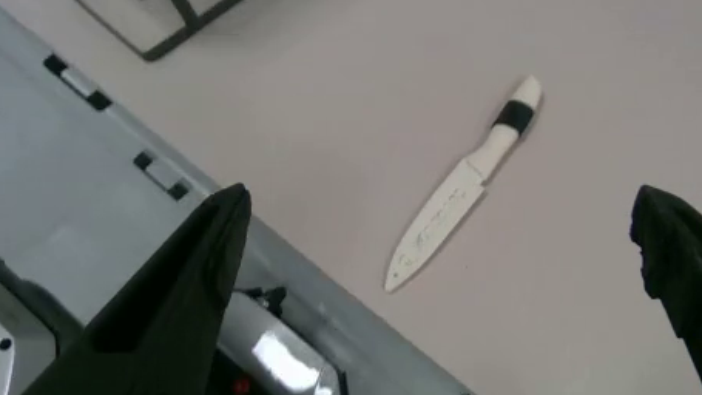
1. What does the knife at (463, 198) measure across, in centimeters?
2.5 centimeters
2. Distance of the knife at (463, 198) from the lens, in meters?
0.333 meters
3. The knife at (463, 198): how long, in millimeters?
177 millimeters
